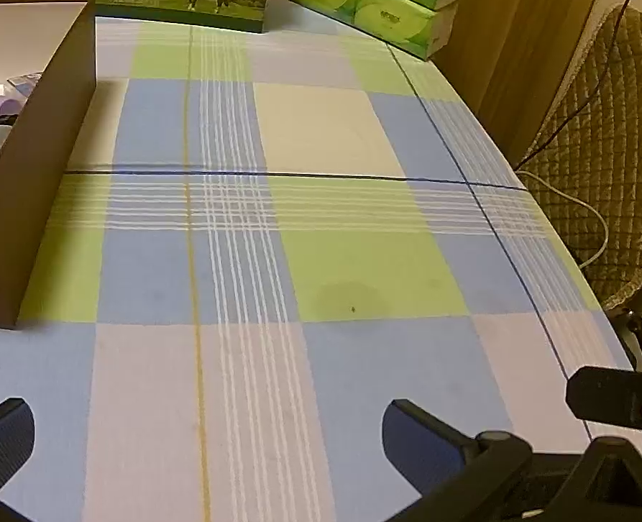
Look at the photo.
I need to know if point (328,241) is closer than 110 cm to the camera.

Yes.

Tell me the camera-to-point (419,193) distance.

The depth of point (419,193) is 53.8 cm.

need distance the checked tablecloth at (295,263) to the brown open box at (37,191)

Taking depth into account, the checked tablecloth at (295,263) and the brown open box at (37,191) are 21.1 cm apart.

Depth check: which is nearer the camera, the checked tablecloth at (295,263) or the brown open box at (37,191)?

The checked tablecloth at (295,263) and the brown open box at (37,191) differ in depth, and the closer of them is the brown open box.

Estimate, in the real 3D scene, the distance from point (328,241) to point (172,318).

Point (328,241) and point (172,318) sit about 15.6 cm from each other.

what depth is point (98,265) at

From the viewpoint of this photo, point (98,265) is 38.1 cm away.

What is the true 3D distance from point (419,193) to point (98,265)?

The Euclidean distance from point (419,193) to point (98,265) measures 32.0 cm.

